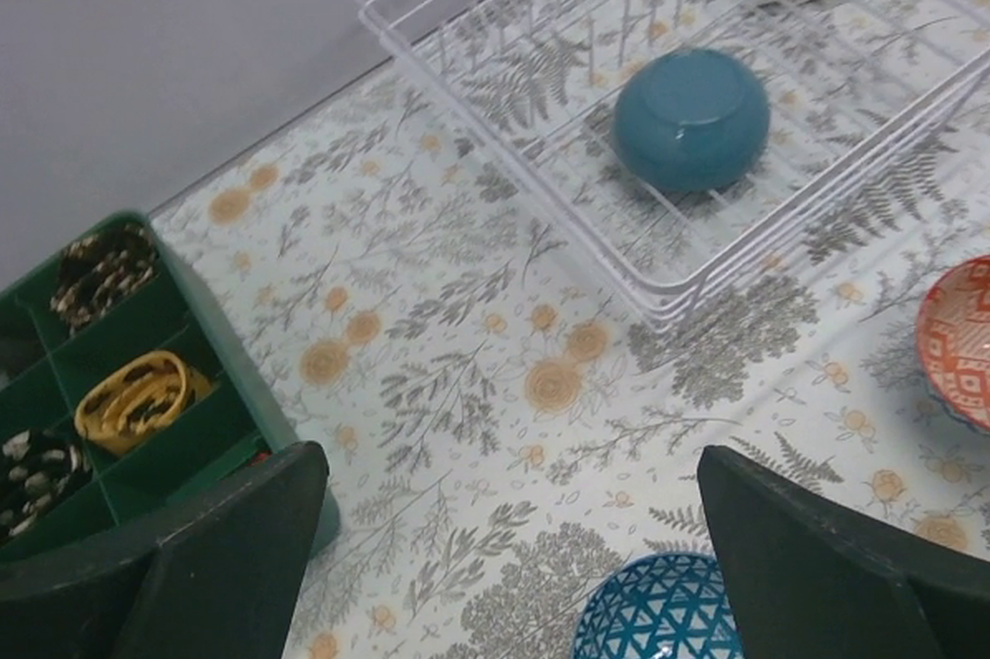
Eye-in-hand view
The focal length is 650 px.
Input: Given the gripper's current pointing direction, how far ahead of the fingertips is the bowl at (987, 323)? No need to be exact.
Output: 205 mm.
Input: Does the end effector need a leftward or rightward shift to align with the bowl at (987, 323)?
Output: Right.
